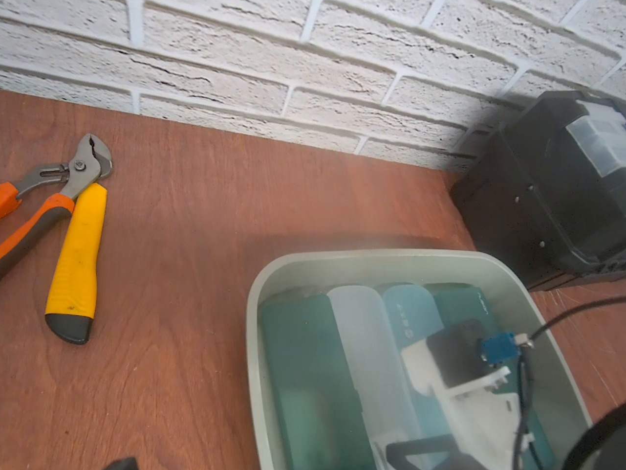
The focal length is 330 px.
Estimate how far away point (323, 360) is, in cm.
31.3
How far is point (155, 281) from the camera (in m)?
0.322
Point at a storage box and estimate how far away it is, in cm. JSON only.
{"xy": [309, 271], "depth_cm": 32.9}
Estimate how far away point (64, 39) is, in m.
0.339
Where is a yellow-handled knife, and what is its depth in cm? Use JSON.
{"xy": [71, 298], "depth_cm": 27.6}
